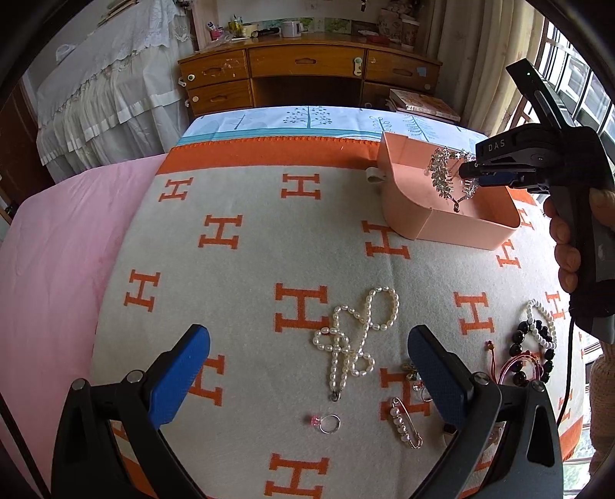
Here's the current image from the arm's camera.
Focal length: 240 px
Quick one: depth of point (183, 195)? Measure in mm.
about 274 millimetres

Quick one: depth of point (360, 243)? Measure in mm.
about 230 millimetres

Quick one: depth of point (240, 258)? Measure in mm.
about 225 millimetres

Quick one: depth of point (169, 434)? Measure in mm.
about 140 millimetres

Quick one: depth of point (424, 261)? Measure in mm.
about 219 millimetres

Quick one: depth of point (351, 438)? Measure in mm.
about 144 millimetres

